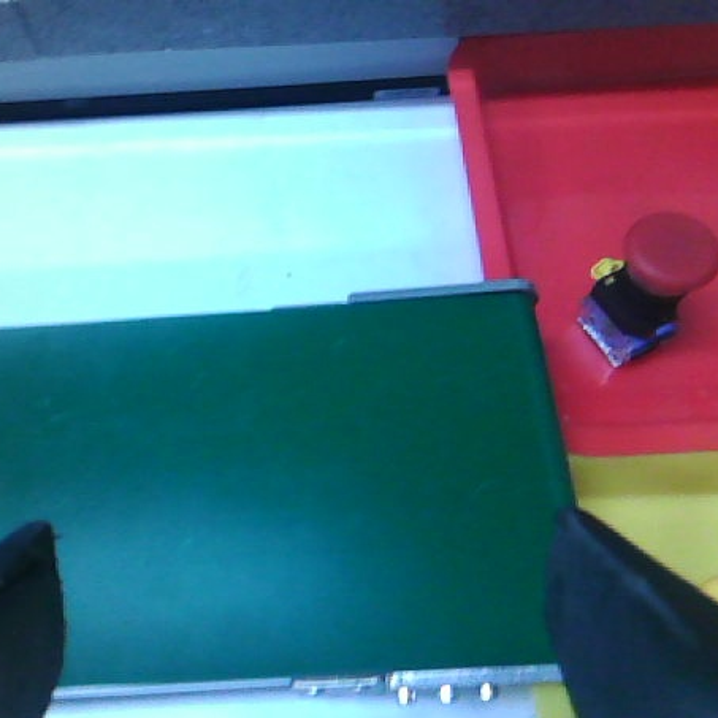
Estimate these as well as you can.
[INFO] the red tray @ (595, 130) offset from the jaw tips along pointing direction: 35.5 cm
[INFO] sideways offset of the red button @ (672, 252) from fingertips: right by 14.7 cm
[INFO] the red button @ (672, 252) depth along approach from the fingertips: 21.8 cm
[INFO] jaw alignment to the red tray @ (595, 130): right by 15.8 cm, then up by 3.8 cm
